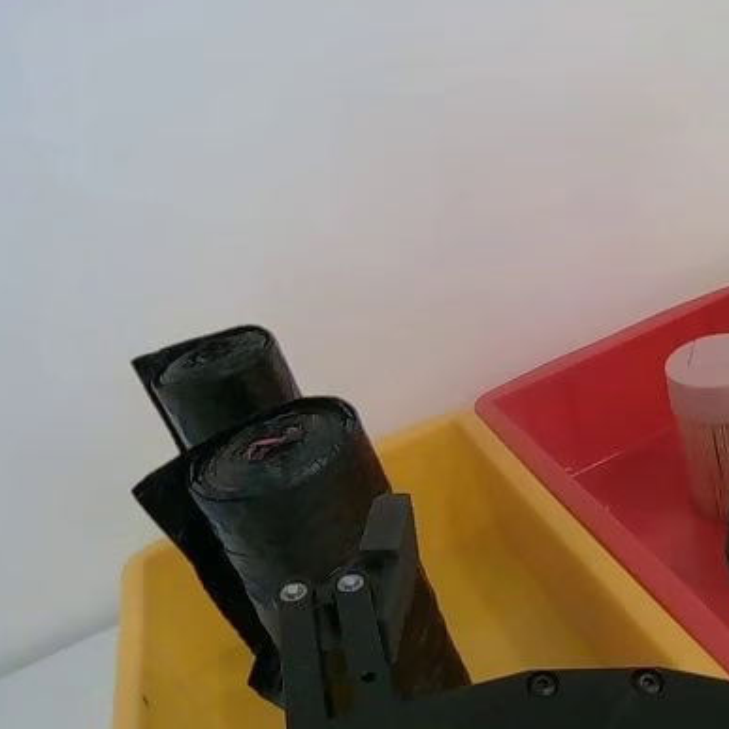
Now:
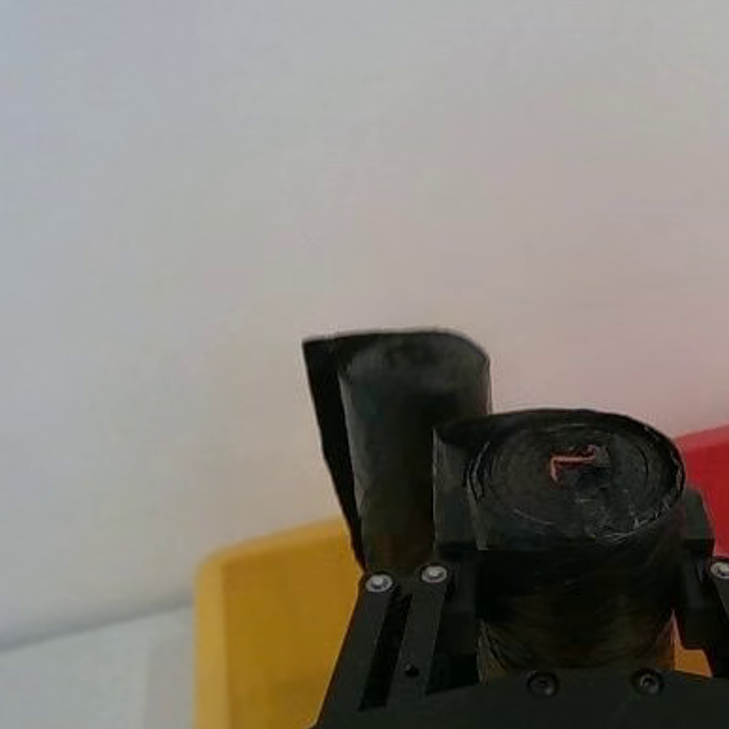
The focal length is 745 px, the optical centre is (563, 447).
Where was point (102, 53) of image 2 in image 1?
out of view
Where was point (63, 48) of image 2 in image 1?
out of view
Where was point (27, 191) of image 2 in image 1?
out of view
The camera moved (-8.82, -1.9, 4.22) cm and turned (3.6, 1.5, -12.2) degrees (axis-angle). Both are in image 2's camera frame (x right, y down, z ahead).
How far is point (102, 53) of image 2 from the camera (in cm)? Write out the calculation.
Match in image 1: out of view, so can't triangulate
Depth by eye ≈ 29.4 cm
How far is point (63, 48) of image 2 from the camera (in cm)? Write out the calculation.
Match in image 1: out of view, so can't triangulate
Depth by eye ≈ 28.8 cm
